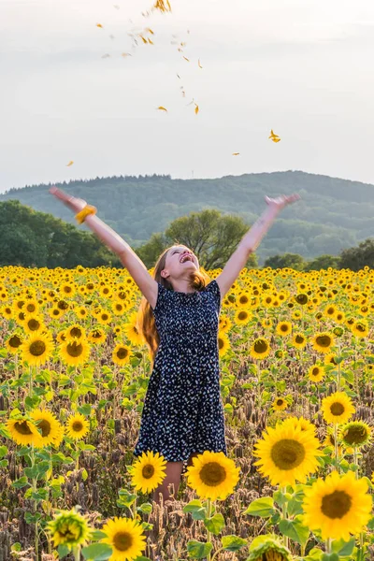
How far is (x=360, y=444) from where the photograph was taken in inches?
132

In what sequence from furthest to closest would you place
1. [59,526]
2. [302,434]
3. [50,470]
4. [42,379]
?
[42,379]
[50,470]
[302,434]
[59,526]

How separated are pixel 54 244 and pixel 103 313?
46.0 meters

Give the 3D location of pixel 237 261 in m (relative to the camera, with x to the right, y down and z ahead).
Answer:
(0.33, -0.13, 4.68)

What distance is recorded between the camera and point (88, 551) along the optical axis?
6.02 ft

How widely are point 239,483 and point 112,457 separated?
3.30 feet

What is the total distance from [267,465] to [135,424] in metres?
3.41

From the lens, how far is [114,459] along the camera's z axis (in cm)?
504

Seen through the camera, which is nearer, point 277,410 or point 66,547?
point 66,547

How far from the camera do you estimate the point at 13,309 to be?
28.4ft

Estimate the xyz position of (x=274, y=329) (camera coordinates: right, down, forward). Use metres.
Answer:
(1.35, 0.76, 10.93)

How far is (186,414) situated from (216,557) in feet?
3.68

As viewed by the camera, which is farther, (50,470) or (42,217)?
(42,217)

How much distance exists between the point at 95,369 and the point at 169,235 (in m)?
48.9

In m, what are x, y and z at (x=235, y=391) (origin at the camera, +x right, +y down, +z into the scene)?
(0.49, 1.12, 7.20)

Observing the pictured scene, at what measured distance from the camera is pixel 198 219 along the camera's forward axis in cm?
5709

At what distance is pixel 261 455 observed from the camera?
2.41 meters

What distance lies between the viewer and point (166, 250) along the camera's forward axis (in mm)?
4855

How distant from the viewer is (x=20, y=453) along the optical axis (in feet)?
12.3

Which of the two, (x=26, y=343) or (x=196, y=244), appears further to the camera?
(x=196, y=244)

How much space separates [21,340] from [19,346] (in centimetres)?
5

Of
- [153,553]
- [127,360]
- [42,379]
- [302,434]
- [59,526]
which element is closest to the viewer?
[59,526]

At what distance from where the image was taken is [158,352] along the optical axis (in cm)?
457
